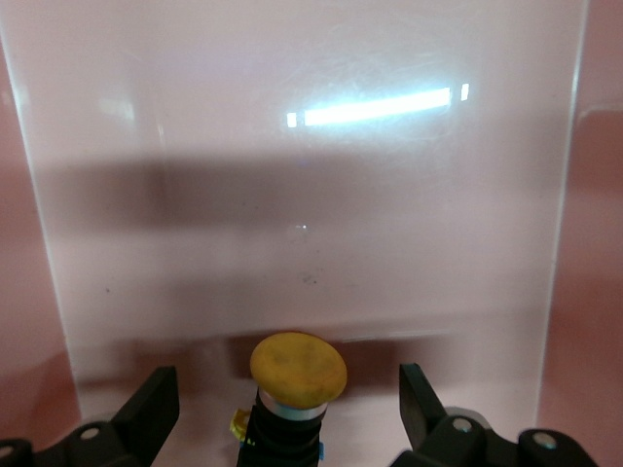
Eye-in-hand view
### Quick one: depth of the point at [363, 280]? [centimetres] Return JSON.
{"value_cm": 16.1}

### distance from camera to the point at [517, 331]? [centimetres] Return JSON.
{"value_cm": 16.6}

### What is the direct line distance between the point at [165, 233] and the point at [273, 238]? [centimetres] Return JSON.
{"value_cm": 4.5}

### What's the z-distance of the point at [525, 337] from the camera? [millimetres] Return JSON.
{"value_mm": 167}

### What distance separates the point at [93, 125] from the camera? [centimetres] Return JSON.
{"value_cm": 14.5}

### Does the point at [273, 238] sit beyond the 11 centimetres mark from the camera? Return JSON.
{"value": true}

